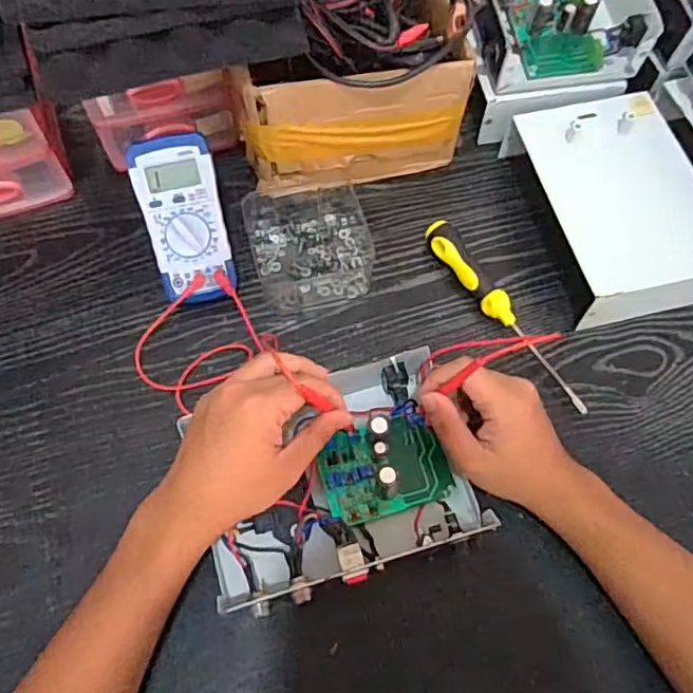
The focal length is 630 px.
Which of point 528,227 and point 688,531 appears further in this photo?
point 528,227

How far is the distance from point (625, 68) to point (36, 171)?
22.65 inches

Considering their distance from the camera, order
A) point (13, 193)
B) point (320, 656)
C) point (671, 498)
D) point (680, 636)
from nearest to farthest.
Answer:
point (680, 636) < point (320, 656) < point (671, 498) < point (13, 193)

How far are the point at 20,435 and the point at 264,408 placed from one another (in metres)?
0.252

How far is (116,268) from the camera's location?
0.594 metres

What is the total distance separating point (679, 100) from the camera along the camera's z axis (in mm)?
609

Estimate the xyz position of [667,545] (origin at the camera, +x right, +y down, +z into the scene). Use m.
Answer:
(0.228, 0.141, 0.444)

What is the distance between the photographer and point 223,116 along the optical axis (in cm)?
61.7

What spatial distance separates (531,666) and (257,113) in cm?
48.1

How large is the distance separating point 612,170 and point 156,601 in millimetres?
554

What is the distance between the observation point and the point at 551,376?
1.781 feet

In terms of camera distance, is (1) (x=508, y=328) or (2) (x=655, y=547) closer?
(2) (x=655, y=547)

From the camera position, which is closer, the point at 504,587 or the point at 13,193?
the point at 504,587

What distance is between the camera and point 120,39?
1.502 ft

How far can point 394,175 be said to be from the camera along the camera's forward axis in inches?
25.36

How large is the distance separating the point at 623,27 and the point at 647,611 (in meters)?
0.517

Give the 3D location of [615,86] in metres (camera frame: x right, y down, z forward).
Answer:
(0.266, -0.257, 0.618)

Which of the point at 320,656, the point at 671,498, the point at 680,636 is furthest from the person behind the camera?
the point at 671,498

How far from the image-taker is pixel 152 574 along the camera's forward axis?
387 millimetres

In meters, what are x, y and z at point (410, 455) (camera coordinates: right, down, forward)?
(0.051, 0.086, 0.495)

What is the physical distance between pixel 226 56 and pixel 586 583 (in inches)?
19.02

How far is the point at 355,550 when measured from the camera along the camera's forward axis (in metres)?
0.447

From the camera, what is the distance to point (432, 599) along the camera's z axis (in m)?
0.470
